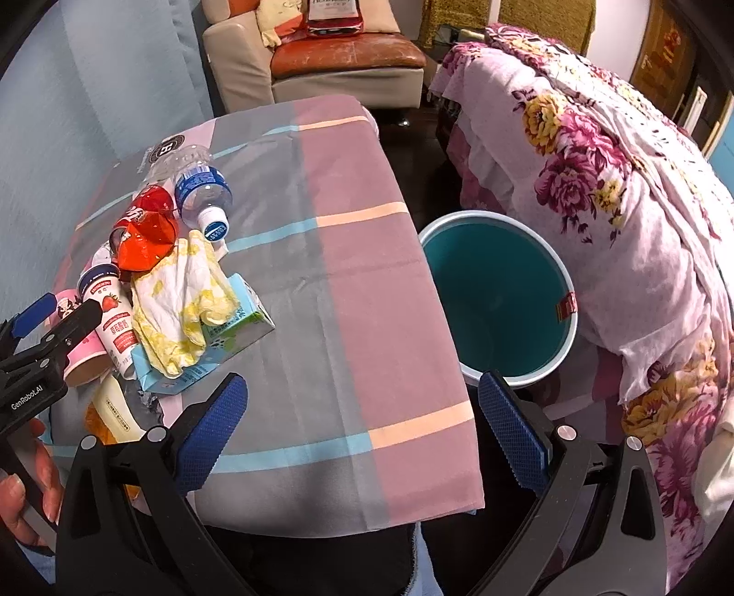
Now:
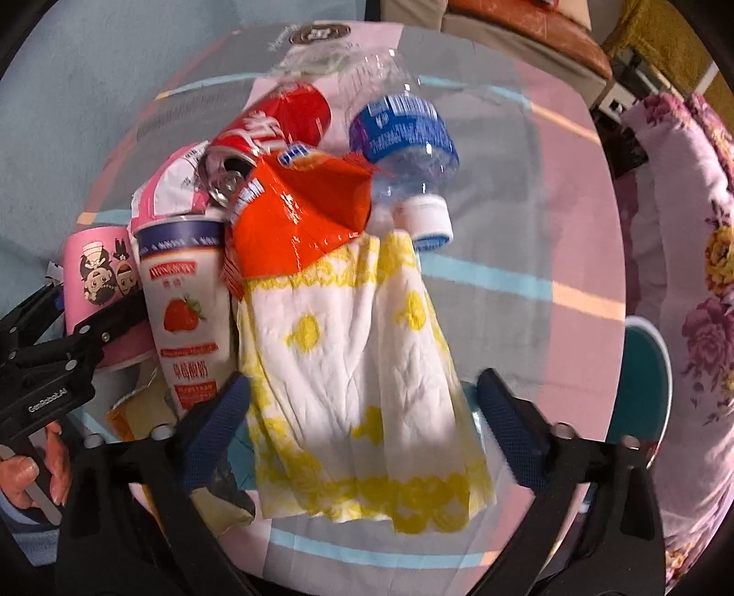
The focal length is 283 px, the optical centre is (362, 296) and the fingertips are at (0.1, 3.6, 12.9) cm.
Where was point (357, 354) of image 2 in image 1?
[179, 285]
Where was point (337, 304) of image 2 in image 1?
[170, 271]
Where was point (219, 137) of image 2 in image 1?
[115, 225]
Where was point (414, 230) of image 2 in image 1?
[203, 227]
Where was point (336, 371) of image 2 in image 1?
[170, 294]
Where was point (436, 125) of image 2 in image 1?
[205, 174]
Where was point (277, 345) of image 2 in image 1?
[147, 298]
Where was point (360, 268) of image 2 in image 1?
[178, 254]
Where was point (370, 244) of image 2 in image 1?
[179, 241]
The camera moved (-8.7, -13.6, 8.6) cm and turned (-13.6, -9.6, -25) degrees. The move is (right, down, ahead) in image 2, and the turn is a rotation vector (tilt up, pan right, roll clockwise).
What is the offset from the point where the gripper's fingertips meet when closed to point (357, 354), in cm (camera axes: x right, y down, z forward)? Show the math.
Match in image 1: (179, 285)
Lens distortion: too large to triangulate
Estimated depth ≈ 11.6 cm
Right of the camera = (x − centre x) × depth / focal length = (357 − 362) × 11.6 / 283 = -0.2 cm
Down from the camera = (y − centre y) × depth / focal length = (354 − 296) × 11.6 / 283 = 2.4 cm
Offset = (right, down, depth) − fingertips = (-0.2, 2.4, 11.6) − (0.1, 3.6, 12.9) = (-0.3, -1.2, -1.3) cm
Between the fingers? maybe
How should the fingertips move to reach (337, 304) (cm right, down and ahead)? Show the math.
Match in image 1: (170, 271)
Lens distortion: too large to triangulate
Estimated depth ≈ 12.3 cm
Right of the camera = (x − centre x) × depth / focal length = (337 − 362) × 12.3 / 283 = -1.1 cm
Down from the camera = (y − centre y) × depth / focal length = (304 − 296) × 12.3 / 283 = 0.3 cm
Offset = (right, down, depth) − fingertips = (-1.1, 0.3, 12.3) − (0.1, 3.6, 12.9) = (-1.2, -3.3, -0.6) cm
Between the fingers? no
